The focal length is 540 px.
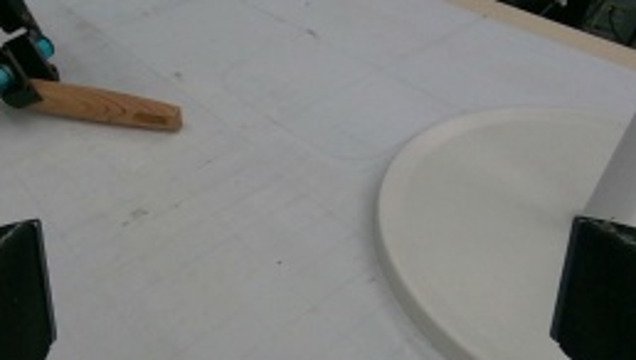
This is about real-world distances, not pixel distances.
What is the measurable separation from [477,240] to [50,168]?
9.46 inches

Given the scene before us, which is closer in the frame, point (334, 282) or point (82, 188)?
point (334, 282)

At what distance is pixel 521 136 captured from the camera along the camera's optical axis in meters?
0.329

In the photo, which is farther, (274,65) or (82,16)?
(82,16)

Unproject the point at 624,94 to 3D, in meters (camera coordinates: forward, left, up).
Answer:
(0.389, -0.201, 0.055)

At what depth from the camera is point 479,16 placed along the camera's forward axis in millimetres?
476

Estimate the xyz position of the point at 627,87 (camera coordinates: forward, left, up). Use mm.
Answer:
(397, -206, 61)

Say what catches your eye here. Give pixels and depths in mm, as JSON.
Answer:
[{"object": "handle", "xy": [109, 107], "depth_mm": 330}]

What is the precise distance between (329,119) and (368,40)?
0.371 feet

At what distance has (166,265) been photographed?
25.5cm

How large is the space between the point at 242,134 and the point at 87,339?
0.533 feet

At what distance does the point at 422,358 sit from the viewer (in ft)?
0.739

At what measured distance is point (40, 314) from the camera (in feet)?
0.267

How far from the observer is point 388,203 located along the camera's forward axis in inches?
10.97

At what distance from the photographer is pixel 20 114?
34.5 cm

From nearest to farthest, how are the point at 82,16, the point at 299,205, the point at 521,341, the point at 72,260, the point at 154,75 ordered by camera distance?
the point at 521,341 → the point at 72,260 → the point at 299,205 → the point at 154,75 → the point at 82,16

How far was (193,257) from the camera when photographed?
25.9 centimetres

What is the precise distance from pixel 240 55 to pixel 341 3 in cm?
12.3
